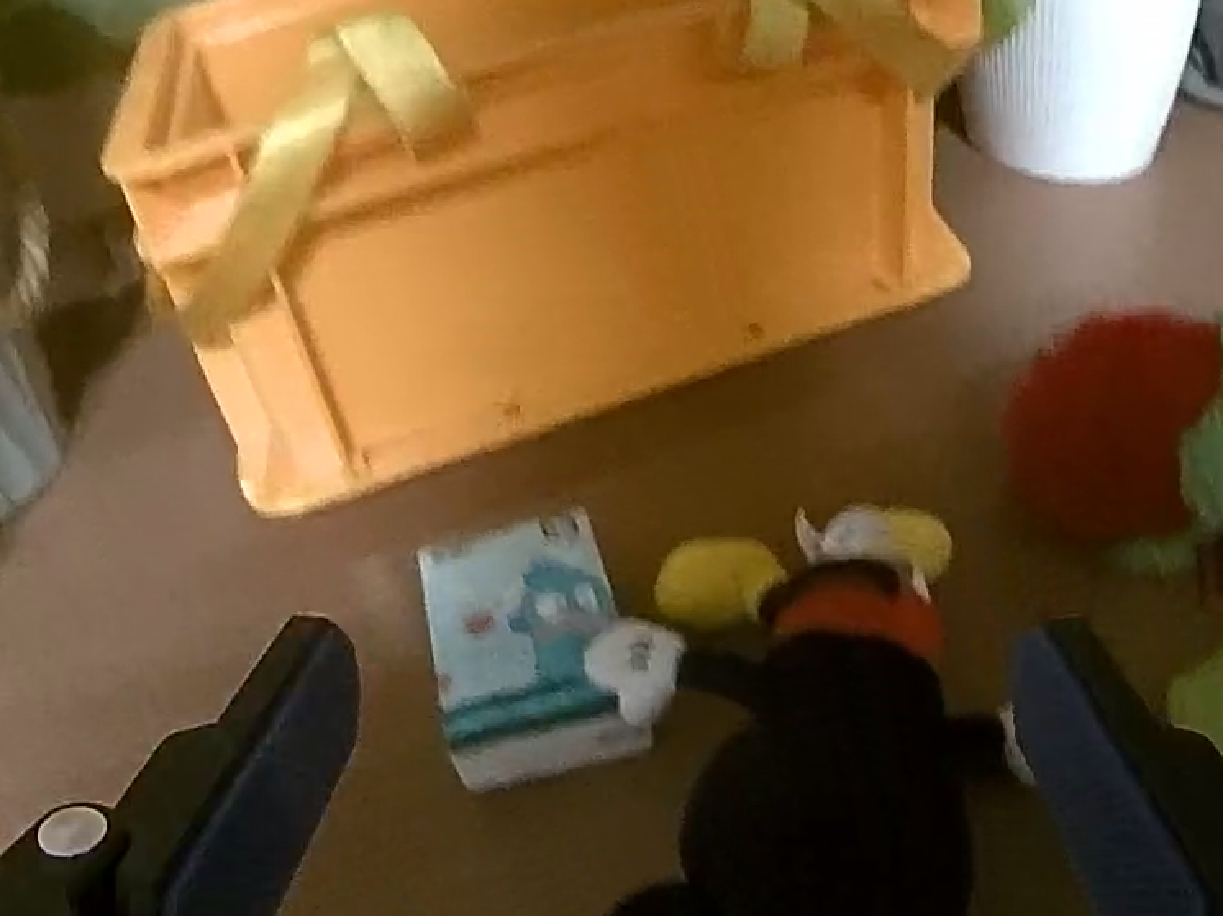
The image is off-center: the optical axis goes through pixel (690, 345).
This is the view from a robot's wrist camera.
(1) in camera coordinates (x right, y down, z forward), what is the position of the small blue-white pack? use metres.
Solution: (-0.040, 0.077, 0.247)
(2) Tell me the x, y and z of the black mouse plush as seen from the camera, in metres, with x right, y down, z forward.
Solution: (0.028, 0.092, 0.186)
